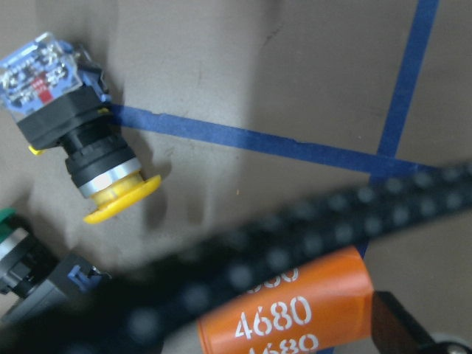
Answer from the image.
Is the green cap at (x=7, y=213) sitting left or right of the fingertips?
Should be left.
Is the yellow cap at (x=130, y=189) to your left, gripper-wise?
Yes.
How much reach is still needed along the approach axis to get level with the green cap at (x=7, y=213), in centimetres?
It's 0.7 centimetres.
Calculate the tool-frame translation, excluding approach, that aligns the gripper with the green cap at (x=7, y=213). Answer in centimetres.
The gripper should go 12.3 centimetres left and 4.0 centimetres up.
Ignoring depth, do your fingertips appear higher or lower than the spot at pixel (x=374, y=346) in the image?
The fingertips are higher in the image.
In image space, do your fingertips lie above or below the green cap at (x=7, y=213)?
In the 2D image, the fingertips are below the green cap at (x=7, y=213).
